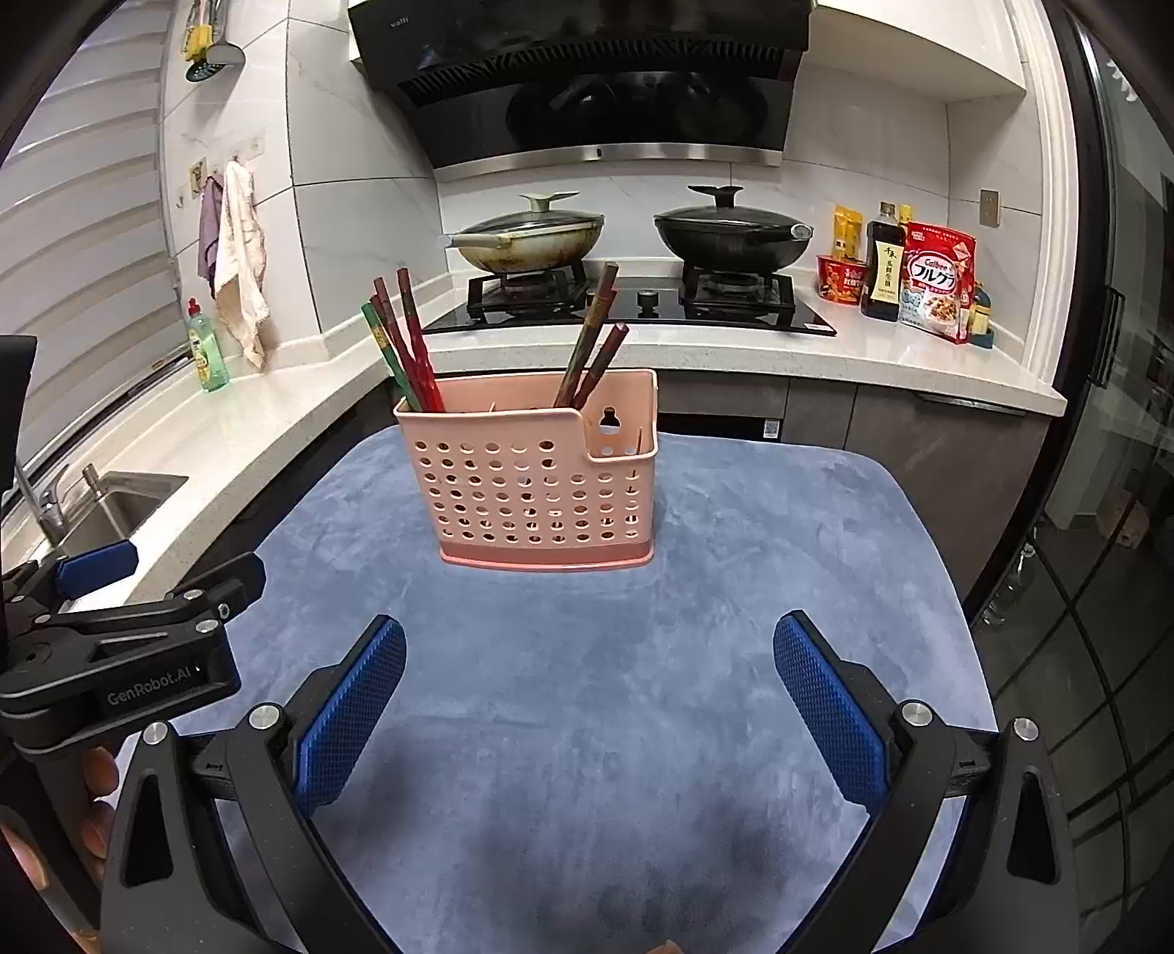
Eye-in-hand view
which is nearer, the blue-grey cloth mat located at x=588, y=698 or the pink perforated utensil holder
blue-grey cloth mat
Determine the physical width of the pink perforated utensil holder. Give it in centimeters. Number only.
17.8
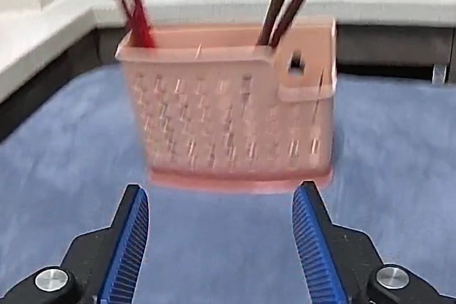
Determine the physical width of the pink slotted utensil basket. Give it in centimeters. Number only.
17.6
